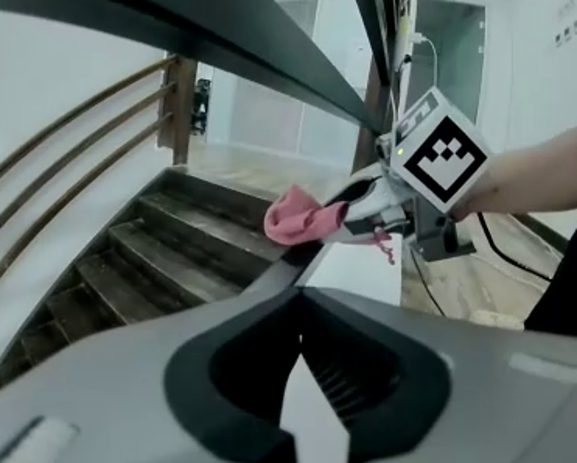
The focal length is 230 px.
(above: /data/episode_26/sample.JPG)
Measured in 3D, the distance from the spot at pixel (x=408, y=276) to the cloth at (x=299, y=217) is 603 millimetres.
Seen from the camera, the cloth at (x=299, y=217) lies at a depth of 233 millimetres.
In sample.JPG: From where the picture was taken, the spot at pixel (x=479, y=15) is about 1345 millimetres away.
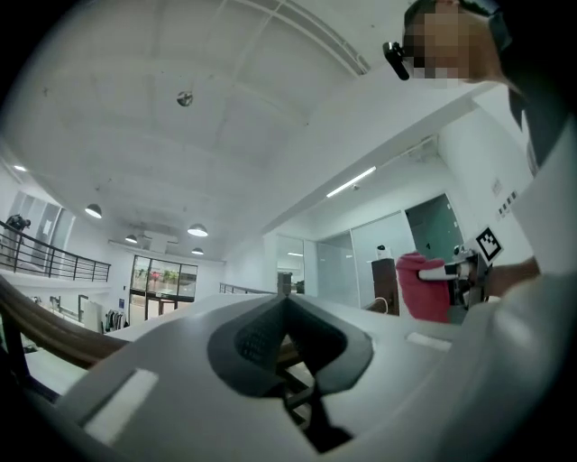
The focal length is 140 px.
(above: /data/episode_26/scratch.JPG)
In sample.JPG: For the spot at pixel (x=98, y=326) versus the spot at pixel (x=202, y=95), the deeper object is the spot at pixel (x=202, y=95).
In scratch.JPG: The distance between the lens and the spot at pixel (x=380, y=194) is 2390 millimetres.
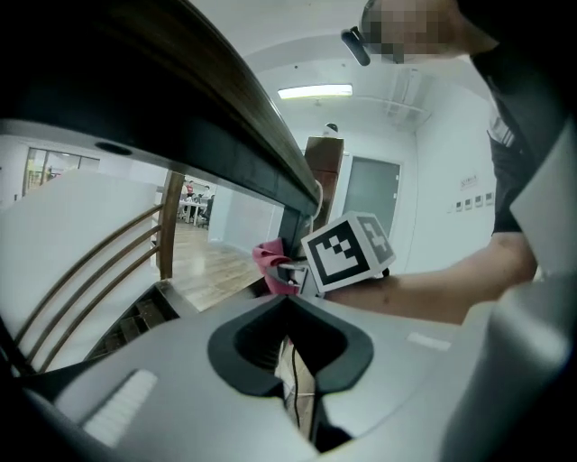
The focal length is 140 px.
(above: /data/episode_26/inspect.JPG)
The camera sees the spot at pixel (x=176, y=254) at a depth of 1613 millimetres.
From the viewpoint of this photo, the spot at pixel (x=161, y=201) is 940 millimetres away.
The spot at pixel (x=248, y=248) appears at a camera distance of 2672 millimetres.
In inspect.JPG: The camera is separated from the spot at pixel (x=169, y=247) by 1036 millimetres.
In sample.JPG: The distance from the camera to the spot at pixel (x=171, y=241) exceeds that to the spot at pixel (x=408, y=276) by 460 millimetres.
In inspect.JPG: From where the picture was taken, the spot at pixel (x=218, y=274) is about 1487 millimetres away.
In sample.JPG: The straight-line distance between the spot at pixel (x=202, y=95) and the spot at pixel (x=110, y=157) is 3118 millimetres.
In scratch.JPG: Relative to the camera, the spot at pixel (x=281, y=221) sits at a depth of 2109 millimetres.
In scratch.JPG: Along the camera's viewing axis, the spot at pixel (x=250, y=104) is 1565 millimetres out.
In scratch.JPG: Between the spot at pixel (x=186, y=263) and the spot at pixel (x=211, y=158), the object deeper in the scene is the spot at pixel (x=186, y=263).
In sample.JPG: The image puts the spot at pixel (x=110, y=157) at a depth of 1045 millimetres.
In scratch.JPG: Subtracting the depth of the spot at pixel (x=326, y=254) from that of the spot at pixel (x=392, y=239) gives -1256 millimetres.
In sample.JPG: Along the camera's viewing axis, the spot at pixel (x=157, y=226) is 1209 millimetres out.
